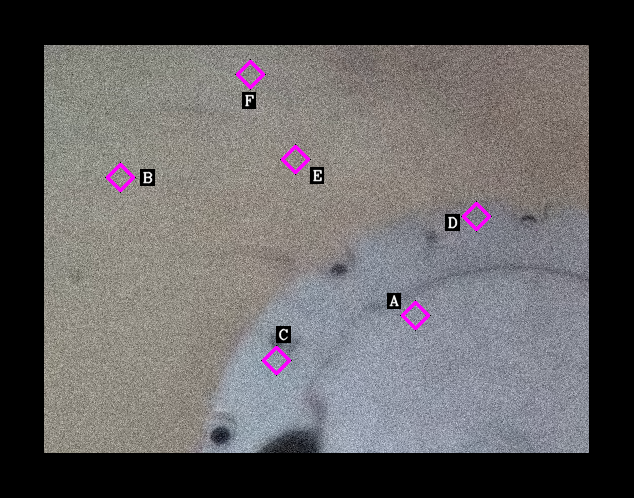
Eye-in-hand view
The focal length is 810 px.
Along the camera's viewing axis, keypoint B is 0.205m out.
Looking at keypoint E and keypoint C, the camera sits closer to keypoint C.
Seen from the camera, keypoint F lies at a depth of 0.226m.
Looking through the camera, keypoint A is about 0.112m away.
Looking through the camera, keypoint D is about 0.122m away.
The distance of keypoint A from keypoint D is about 0.021m.
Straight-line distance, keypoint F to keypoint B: 0.047m.
